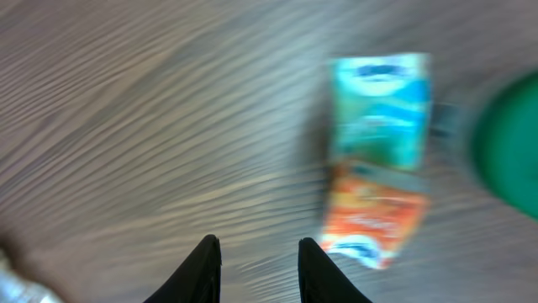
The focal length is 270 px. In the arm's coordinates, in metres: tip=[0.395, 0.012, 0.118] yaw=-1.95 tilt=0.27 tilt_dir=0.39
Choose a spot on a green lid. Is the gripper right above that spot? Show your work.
Green lid: at (505, 142)
Spot straight below the gripper: (297, 158)
Gap right in the picture ≈ 0.091 m
Gap up in the picture ≈ 0.034 m
Picture right, in the arm's axes = (cos(yaw), sin(yaw)) = (cos(-1.95), sin(-1.95)) = (-0.370, -0.929)
Picture up, in the arm's axes = (-sin(yaw), cos(yaw)) = (0.929, -0.370)
Move = gap right · picture right + gap up · picture up = 0.091 · (-0.370, -0.929) + 0.034 · (0.929, -0.370) = (-0.002, -0.097) m
Target = tip + move = (0.395, 0.012) + (-0.002, -0.097) = (0.393, -0.085) m
Distance to move = √((-0.002)² + (-0.097)²) = 0.097 m
Lined up (within 0.02 m)? 0.097 ≥ 0.02, so no
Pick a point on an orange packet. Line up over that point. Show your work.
Orange packet: at (378, 199)
Spot straight below the gripper: (297, 158)
Gap right in the picture ≈ 0.054 m
Gap up in the picture ≈ -0.011 m
Picture right, in the arm's axes = (cos(yaw), sin(yaw)) = (cos(-1.95), sin(-1.95)) = (-0.370, -0.929)
Picture up, in the arm's axes = (-sin(yaw), cos(yaw)) = (0.929, -0.370)
Move = gap right · picture right + gap up · picture up = 0.054 · (-0.370, -0.929) + (-0.011) · (0.929, -0.370) = (-0.030, -0.046) m
Target = tip + move = (0.395, 0.012) + (-0.030, -0.046) = (0.365, -0.034) m
Distance to move = √((-0.030)² + (-0.046)²) = 0.055 m
Lined up to begin with (within 0.02 m)? 0.055 ≥ 0.02, so no
